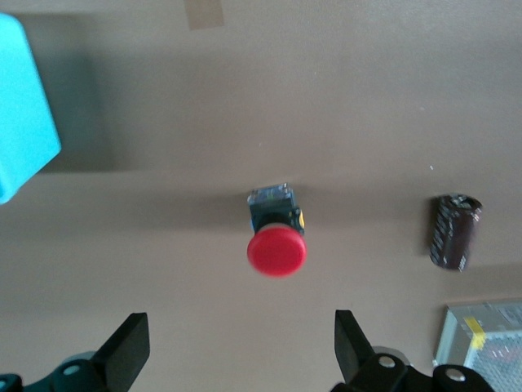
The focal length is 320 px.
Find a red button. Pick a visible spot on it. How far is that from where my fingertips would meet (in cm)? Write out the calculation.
Where the fingertips would meet: pixel (243, 319), depth ≈ 16.4 cm
Red button: pixel (276, 251), depth ≈ 20.2 cm
Ahead = object depth - fingertip depth = 20.2 - 16.4 = 3.8 cm
Right of the fingertips ≈ 1.8 cm
Down from the fingertips ≈ -2.9 cm
Distance = sqrt(ahead^2 + right^2 + down^2) = sqrt(3.8^2 + 1.8^2 + (-2.9)^2) = 5.1 cm
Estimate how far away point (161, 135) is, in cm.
24.2
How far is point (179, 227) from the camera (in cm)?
27.8
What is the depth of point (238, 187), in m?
0.26
